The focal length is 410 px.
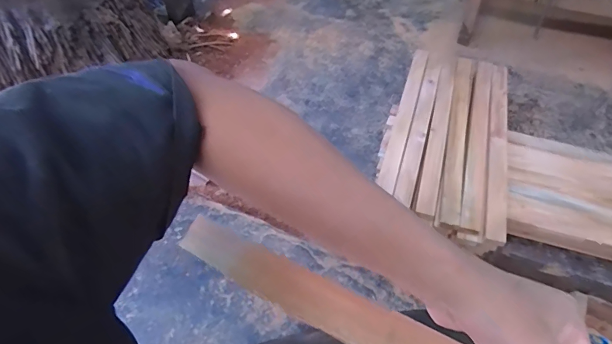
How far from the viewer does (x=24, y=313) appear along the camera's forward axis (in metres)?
0.19

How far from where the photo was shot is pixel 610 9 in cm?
141.9

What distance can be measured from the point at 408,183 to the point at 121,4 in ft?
3.66

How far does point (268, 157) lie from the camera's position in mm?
288

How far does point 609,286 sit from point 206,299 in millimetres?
938

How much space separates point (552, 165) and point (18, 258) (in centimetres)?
118.2

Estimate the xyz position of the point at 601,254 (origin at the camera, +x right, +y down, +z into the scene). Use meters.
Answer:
(0.698, 0.195, 0.936)

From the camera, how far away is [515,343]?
24.0 cm

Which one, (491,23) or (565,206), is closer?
(565,206)

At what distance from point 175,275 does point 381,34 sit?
1.27 metres

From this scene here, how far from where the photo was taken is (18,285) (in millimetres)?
185

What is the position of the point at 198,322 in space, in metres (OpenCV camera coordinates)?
(-0.232, 0.325, 0.890)

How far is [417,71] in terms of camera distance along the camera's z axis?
121.5 centimetres

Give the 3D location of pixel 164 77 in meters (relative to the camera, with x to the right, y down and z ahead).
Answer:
(-0.093, -0.063, 0.272)

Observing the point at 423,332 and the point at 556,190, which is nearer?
the point at 423,332

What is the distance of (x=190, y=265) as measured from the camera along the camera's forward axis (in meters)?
1.01

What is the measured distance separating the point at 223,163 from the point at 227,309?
0.70m

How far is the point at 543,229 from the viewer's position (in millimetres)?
936

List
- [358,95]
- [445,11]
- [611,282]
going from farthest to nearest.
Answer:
[445,11] → [358,95] → [611,282]

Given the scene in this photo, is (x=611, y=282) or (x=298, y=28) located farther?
(x=298, y=28)

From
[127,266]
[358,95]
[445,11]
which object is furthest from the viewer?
[445,11]

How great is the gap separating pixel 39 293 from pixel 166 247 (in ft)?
2.88

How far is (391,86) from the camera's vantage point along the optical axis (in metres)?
1.41
